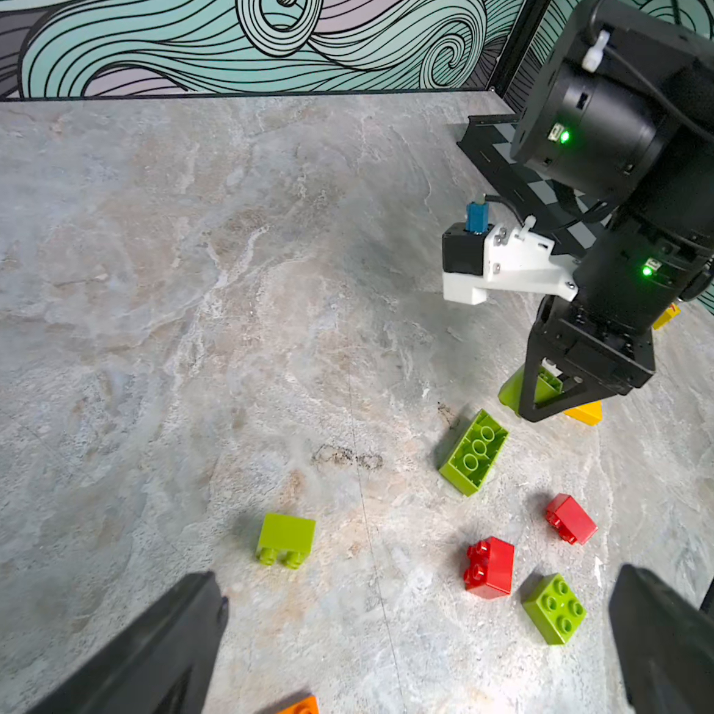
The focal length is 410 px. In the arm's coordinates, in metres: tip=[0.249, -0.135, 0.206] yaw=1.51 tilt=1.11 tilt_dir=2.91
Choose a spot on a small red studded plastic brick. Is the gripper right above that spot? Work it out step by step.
Small red studded plastic brick: at (566, 517)
Spot straight below the gripper: (307, 636)
Gap right in the image: about 0.195 m
Gap up in the image: about 0.078 m
Image right, in the arm's axes = (cos(yaw), sin(yaw)) = (cos(1.51), sin(1.51)) = (0.061, 0.998)
Image up, in the arm's axes = (-sin(yaw), cos(yaw)) = (-0.998, 0.061)
Move = gap right * image right + gap up * image up = 0.195 * (0.061, 0.998) + 0.078 * (-0.998, 0.061) = (-0.066, 0.199) m
Target = tip + move = (0.249, -0.135) + (-0.066, 0.199) = (0.183, 0.064) m
Length of the move = sqrt((-0.066)^2 + 0.199^2) = 0.210 m
Lined up (within 0.02 m)? 0.210 >= 0.02, so no
